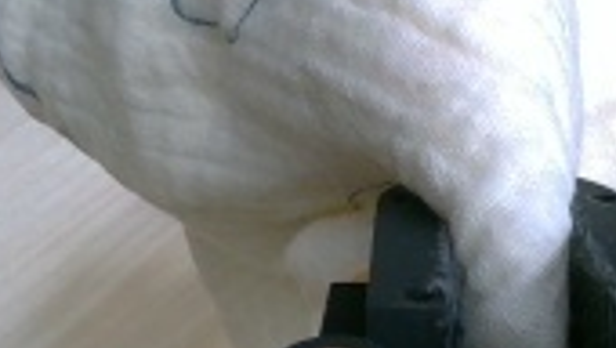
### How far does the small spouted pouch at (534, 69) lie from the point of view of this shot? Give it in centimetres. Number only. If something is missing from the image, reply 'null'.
null

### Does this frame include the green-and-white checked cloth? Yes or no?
no

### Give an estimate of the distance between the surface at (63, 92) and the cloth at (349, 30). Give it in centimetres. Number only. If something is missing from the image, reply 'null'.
4.9

